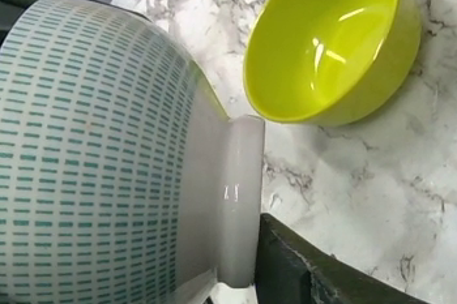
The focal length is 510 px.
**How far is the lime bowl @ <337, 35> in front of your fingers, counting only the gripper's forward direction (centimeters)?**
About 19.5 cm.

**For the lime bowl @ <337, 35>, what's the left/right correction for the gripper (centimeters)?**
Right: 12.5 cm.

